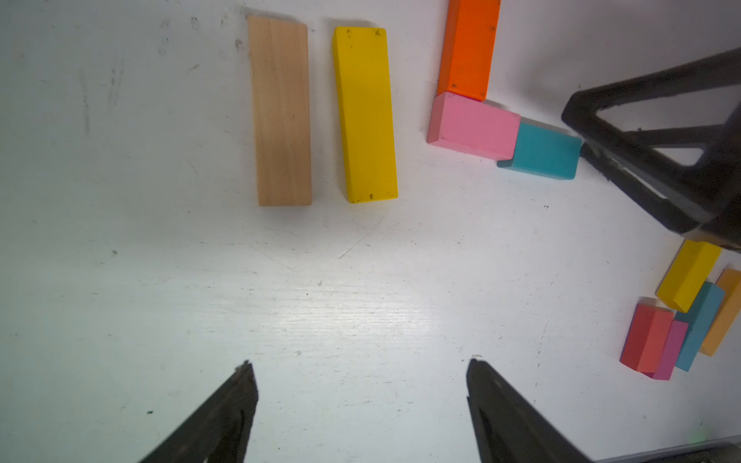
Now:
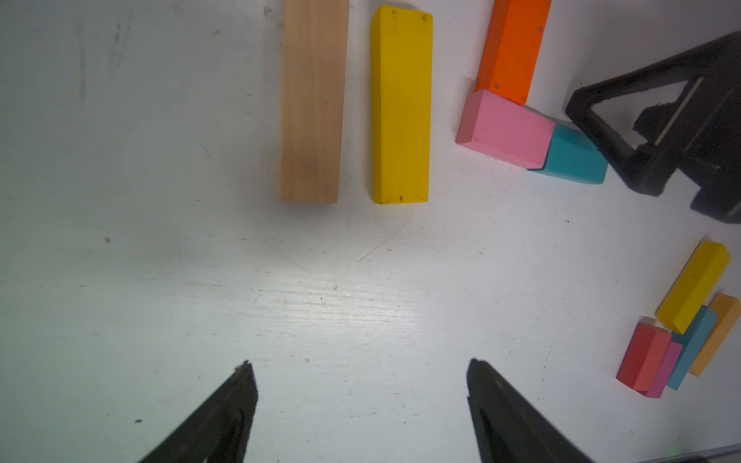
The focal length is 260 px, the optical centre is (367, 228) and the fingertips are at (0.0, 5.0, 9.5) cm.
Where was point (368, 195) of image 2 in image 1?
[342, 196]
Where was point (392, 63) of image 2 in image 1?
[352, 76]
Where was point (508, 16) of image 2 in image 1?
[458, 21]
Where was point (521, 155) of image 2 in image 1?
[489, 148]
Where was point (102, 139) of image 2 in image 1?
[104, 166]
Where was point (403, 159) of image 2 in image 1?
[371, 161]
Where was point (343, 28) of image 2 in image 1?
[303, 50]
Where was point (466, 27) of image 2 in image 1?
[423, 35]
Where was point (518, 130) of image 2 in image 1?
[482, 125]
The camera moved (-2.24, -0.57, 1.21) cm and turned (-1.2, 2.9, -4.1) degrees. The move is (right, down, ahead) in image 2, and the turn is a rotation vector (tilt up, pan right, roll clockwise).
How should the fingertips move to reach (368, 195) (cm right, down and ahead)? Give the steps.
In image 1: (342, 196)
Lens distortion: small
Corrected for the turn = (342, 196) rotated by (1.2, -2.9, 4.1) degrees = (331, 188)
Shift in x = 331 − 368 = -37 px
Pixels from centre = 331 − 367 = -36 px
Depth = (focal length × move right − pixels from centre × move ahead) ÷ shift = (260 × (-2.24) − (-36) × 1.21) ÷ (-37) = (-582.4 − (-43.56)) ÷ (-37) = -538.84 ÷ (-37) = 14.6 cm
Right of the camera ≈ 0.0 cm
Down from the camera ≈ -1.7 cm
Offset = (right, down, depth) − fingertips = (0.0, -1.7, 14.6) − (0.0, 5.0, 9.5) = (0.0, -6.7, 5.1) cm
Between the fingers? no
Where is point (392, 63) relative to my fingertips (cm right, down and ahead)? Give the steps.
In image 1: (352, 76)
Lens distortion: small
Corrected for the turn = (352, 76) rotated by (1.2, -2.9, 4.1) degrees = (350, 67)
Shift in x = 350 − 392 = -42 px
Pixels from centre = 350 − 367 = -17 px
Depth = (focal length × move right − pixels from centre × move ahead) ÷ shift = (260 × (-2.24) − (-17) × 1.21) ÷ (-42) = (-582.4 − (-20.57)) ÷ (-42) = -561.83 ÷ (-42) = 13.4 cm
Right of the camera ≈ 1.3 cm
Down from the camera ≈ -8.0 cm
Offset = (right, down, depth) − fingertips = (1.3, -8.0, 13.4) − (0.0, 5.0, 9.5) = (1.3, -13.0, 3.9) cm
Between the fingers? no
